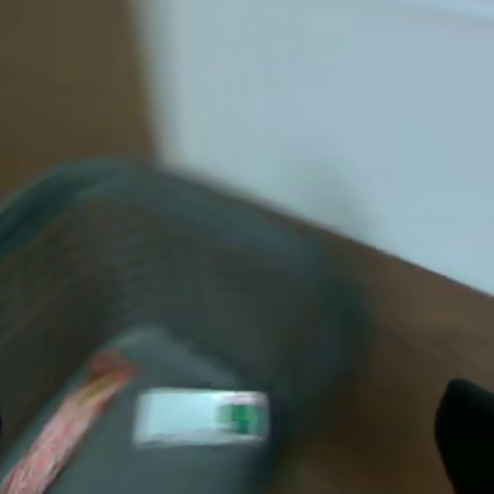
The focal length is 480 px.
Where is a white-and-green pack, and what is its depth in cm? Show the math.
Position in the image: (199, 418)
Edges: (134, 418), (269, 418)
Apparent size = 269 − 134 = 135 px
Actual size ≈ 14.7 cm
Distance = focal length × actual size / apparent size = 480 × 14.7 / 135 = 52.3 cm
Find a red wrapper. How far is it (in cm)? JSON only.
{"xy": [71, 410], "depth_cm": 52.5}
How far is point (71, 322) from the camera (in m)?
0.516
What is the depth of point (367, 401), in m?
0.563
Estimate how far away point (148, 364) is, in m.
0.570
